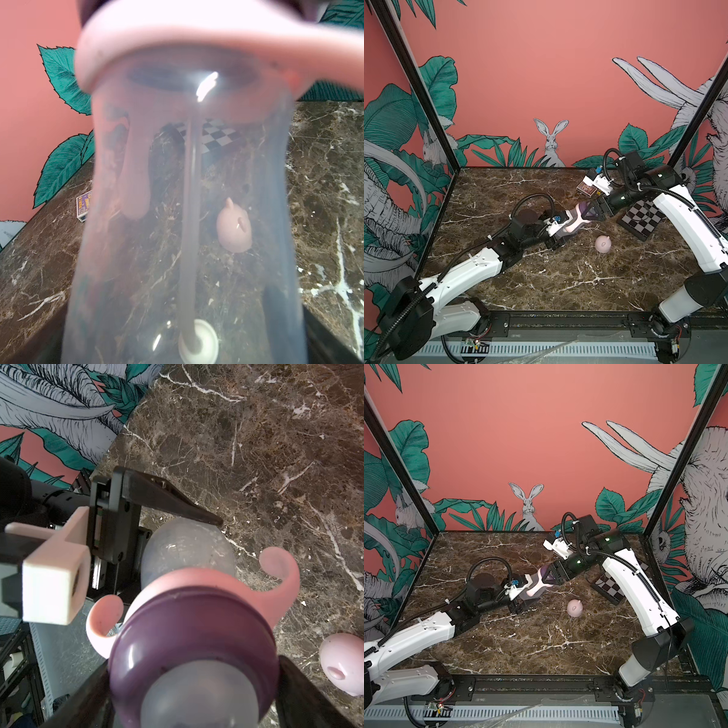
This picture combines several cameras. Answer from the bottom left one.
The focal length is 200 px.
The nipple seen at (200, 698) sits 3.2 centimetres from the gripper's fingertips.
